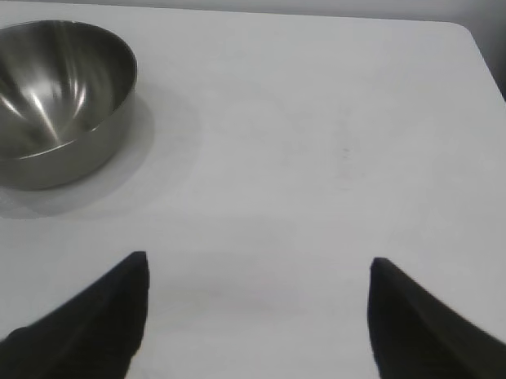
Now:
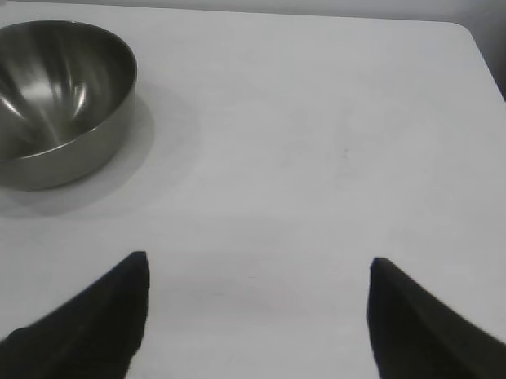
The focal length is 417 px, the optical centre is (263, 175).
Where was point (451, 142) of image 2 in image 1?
[451, 142]
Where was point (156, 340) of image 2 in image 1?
[156, 339]
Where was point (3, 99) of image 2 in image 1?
[3, 99]
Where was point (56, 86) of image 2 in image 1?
[57, 86]
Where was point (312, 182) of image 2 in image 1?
[312, 182]
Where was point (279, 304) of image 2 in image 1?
[279, 303]
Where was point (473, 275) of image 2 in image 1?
[472, 274]
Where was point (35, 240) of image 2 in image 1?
[36, 240]
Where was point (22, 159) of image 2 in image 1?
[22, 159]
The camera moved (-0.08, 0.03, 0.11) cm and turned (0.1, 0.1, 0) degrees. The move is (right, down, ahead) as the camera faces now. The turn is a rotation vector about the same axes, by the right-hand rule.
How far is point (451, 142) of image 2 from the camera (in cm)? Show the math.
Match in image 1: (451, 142)
Lens distortion: small
With the camera's turn undone = (451, 142) rotated by (-0.1, -0.1, 0) degrees = (450, 143)
Parallax in x = 450 − 451 = -1 px, too small to triangulate
Depth by eye ≈ 47.5 cm
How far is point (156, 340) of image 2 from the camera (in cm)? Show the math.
Match in image 1: (156, 339)
Lens distortion: small
With the camera's turn undone = (156, 339) rotated by (-0.1, -0.1, 0) degrees = (155, 340)
Parallax in x = 155 − 156 = -1 px, too small to triangulate
Depth by eye ≈ 33.1 cm
